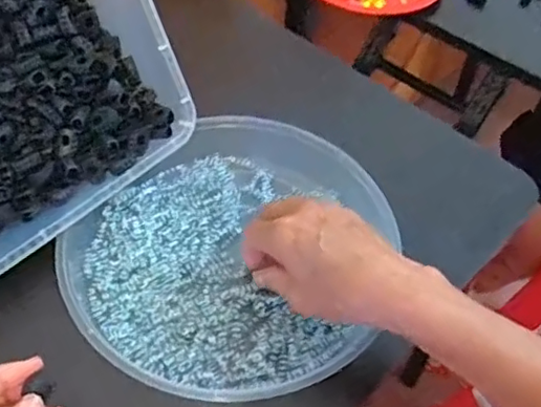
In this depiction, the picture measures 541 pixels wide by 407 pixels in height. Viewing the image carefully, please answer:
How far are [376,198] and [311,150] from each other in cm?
6.6

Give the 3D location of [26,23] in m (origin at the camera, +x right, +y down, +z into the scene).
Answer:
(-0.177, -0.131, 0.454)

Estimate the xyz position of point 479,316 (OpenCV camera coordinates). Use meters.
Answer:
(0.121, 0.065, 0.364)

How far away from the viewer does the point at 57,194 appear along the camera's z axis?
445 mm

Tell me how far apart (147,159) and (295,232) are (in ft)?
0.47

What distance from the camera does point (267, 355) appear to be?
0.41 m

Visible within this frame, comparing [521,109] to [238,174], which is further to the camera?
[521,109]

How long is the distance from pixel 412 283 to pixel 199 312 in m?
0.15

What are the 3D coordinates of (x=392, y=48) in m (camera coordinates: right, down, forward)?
(0.164, -0.207, 0.845)

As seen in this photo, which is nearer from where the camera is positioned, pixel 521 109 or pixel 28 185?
pixel 28 185

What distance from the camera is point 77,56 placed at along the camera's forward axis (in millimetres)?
460

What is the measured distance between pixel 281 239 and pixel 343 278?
46 mm

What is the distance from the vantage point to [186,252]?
1.514 ft

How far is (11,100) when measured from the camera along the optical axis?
446 mm

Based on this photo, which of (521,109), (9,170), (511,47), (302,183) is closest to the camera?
(9,170)

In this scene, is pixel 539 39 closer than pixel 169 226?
No

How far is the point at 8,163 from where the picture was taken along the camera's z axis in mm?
440

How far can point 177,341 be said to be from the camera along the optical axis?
0.42 metres

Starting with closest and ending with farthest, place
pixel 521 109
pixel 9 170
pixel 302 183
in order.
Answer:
pixel 9 170, pixel 302 183, pixel 521 109

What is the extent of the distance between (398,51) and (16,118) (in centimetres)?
54.7

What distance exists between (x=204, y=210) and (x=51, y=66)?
0.506ft

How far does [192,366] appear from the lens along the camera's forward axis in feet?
1.34

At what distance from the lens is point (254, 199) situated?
0.50 metres
